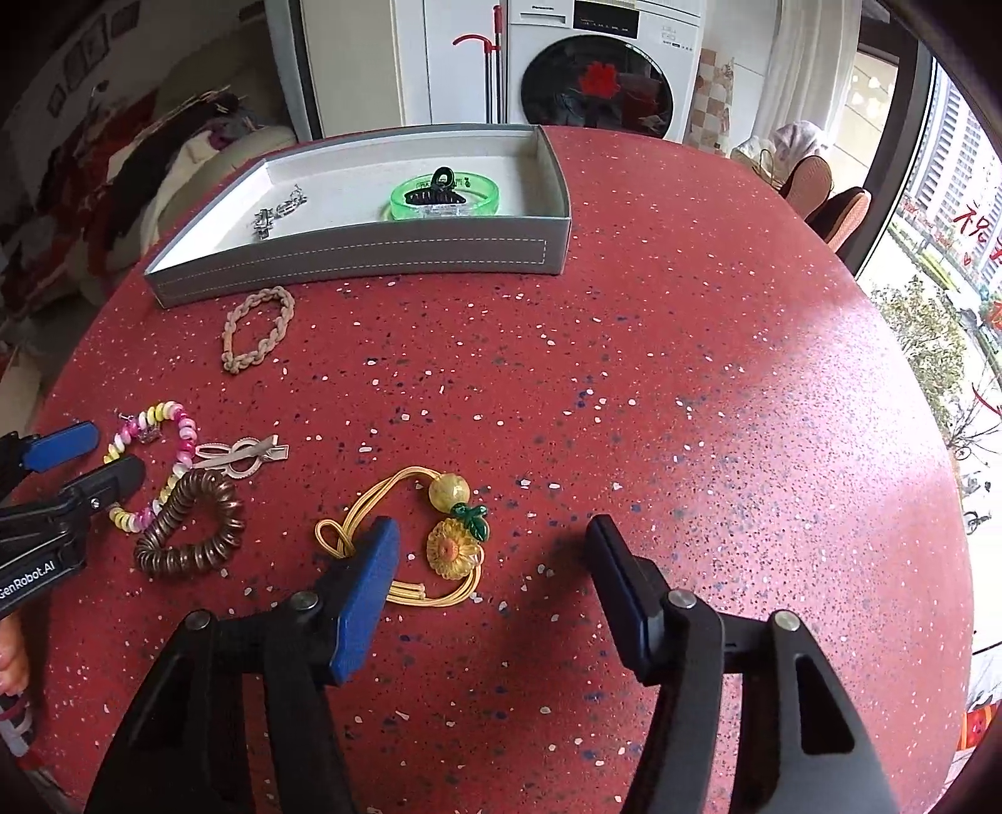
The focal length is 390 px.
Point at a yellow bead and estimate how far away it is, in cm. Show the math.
Position in the image: (450, 490)
Edges: (431, 502), (466, 482)
Apparent size = √((466 - 431)² + (502 - 482)²) = 40 px
Physical size ≈ 1.3 cm
Distance = focal length · physical size / apparent size = 390 · 1.3 / 40 = 12.7 cm
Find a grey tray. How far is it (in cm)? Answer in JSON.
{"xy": [339, 235], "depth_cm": 17.1}
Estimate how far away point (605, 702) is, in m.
0.094
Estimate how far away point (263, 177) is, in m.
0.288
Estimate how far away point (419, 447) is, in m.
0.143
